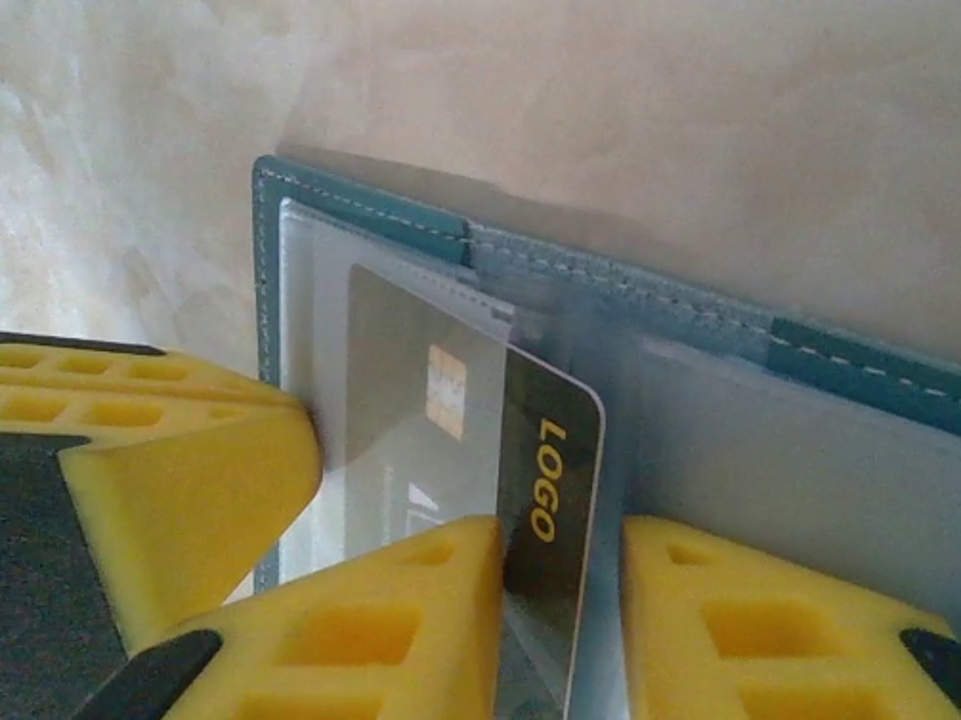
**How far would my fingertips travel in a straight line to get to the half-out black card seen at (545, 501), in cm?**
0.7 centimeters

